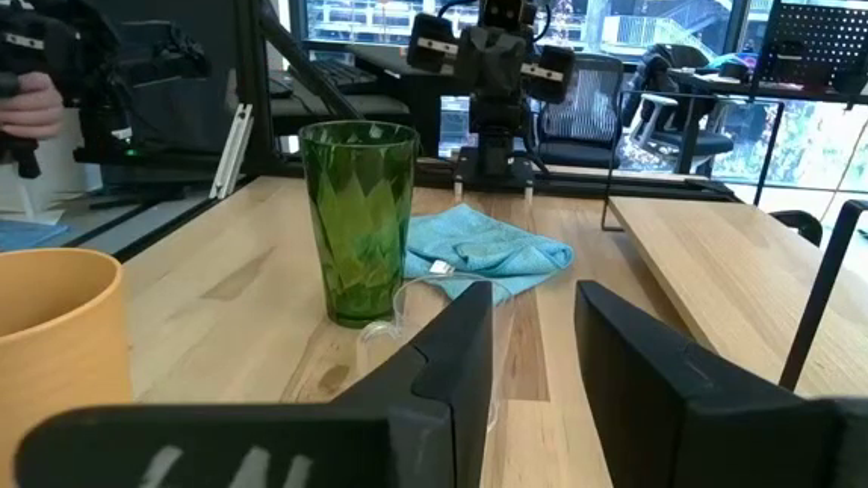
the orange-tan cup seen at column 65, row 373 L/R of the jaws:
left
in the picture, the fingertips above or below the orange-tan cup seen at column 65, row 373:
above
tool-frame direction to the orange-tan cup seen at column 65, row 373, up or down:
down
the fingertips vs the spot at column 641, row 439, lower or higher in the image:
higher
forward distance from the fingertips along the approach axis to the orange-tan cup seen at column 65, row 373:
5.8cm
